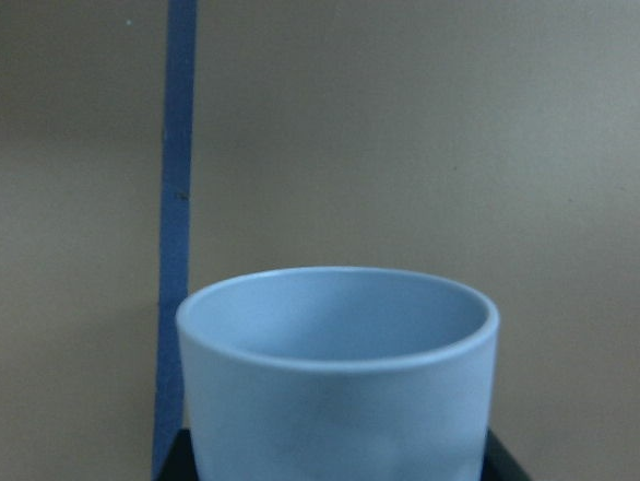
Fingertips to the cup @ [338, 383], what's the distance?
About 5.0 cm from the cup @ [338, 383].
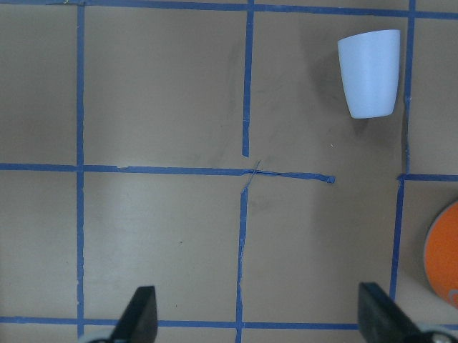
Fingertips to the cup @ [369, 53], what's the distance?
About 37.2 cm from the cup @ [369, 53].
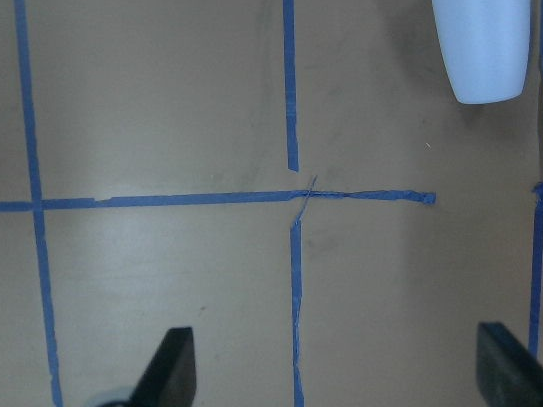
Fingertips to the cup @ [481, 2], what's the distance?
About 30.2 cm from the cup @ [481, 2].
